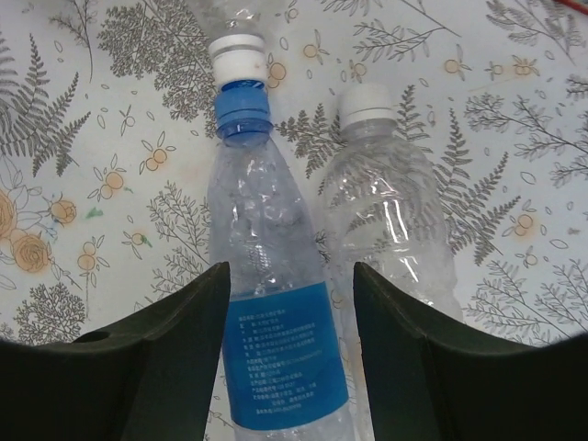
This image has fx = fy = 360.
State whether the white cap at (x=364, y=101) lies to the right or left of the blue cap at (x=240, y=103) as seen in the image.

right

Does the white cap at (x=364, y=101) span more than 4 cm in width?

no

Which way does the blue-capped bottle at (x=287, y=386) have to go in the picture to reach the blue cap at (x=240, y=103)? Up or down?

up

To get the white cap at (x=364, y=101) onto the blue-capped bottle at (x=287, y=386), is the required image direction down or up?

down

